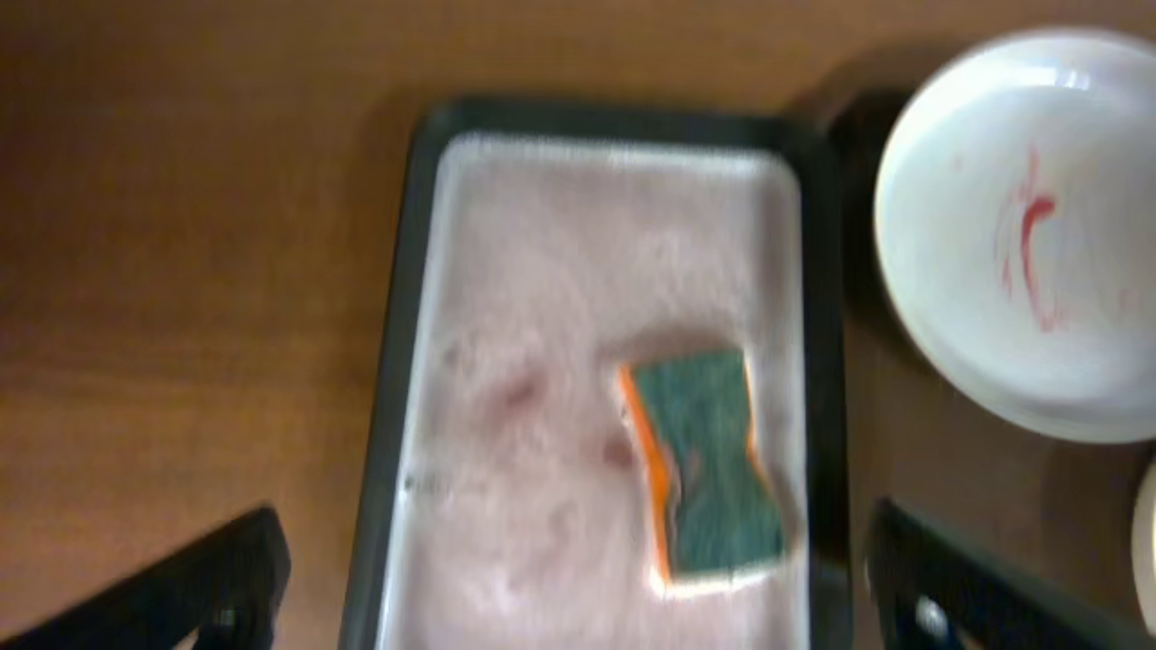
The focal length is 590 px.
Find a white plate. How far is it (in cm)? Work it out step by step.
Pixel: (1017, 186)
Edge pixels: (1016, 37), (1016, 423)
Apparent size = 423 − 37 = 386 px
Real size ≈ 18.5 cm
Distance from the camera = focal length × real size / apparent size = 590 × 18.5 / 386 = 28.3 cm
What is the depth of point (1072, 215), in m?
0.28
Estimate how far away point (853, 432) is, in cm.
26.8
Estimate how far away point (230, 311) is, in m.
0.28
